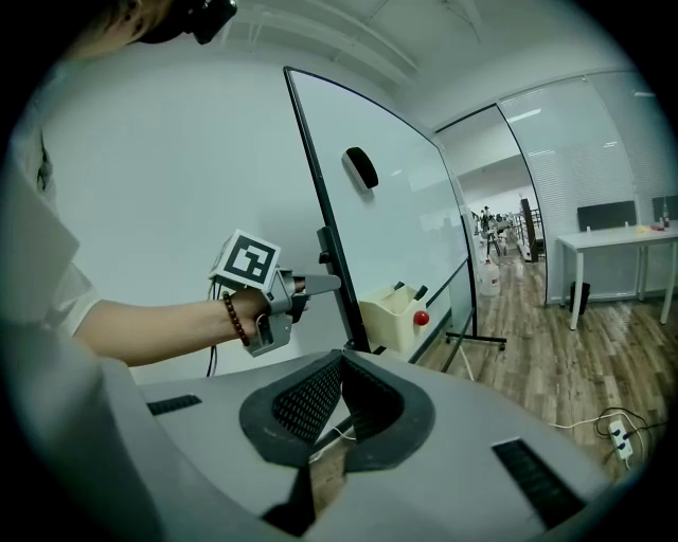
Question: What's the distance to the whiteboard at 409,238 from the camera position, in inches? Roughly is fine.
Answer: 20 in

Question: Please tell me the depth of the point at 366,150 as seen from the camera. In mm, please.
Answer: 418 mm

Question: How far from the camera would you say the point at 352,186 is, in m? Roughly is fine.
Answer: 0.37 m

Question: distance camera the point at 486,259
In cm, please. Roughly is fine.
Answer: 193 cm

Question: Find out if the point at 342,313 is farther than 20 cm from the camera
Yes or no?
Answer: yes

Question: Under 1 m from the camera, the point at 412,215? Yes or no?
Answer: yes

